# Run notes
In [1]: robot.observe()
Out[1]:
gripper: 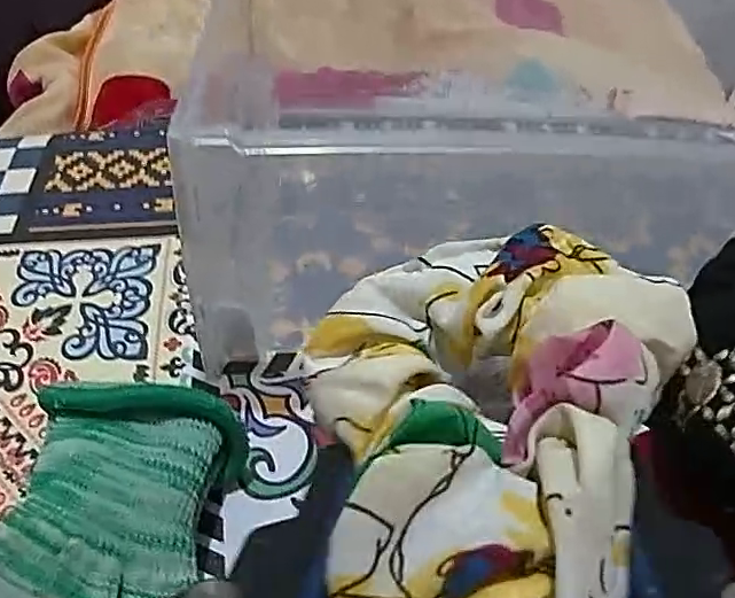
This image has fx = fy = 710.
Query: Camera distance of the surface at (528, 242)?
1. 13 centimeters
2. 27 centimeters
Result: 1
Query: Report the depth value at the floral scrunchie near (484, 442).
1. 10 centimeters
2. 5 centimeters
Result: 1
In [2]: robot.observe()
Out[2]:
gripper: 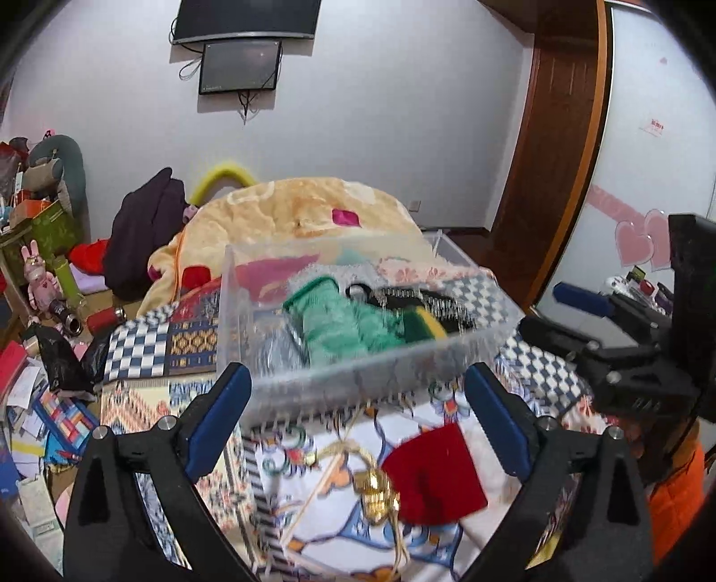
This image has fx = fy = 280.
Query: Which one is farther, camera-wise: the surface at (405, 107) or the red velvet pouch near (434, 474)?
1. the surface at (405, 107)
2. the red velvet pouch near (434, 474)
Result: 1
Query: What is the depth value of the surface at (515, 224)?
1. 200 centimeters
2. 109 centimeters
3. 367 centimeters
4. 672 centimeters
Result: 1
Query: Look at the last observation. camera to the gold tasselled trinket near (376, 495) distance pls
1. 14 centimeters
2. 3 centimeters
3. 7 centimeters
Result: 1
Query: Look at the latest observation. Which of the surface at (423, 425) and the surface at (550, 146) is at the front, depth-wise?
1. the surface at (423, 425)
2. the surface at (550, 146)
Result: 1
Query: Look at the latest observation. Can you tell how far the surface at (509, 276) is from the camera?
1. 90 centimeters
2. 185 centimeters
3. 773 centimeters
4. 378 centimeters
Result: 2
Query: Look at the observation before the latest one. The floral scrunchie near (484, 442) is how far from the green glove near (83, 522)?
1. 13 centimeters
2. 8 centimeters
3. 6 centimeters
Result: 2
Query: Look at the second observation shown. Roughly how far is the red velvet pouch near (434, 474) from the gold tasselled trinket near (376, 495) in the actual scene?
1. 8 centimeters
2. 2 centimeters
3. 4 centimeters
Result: 3
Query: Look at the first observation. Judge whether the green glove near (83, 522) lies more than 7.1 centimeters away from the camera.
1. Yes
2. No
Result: 1
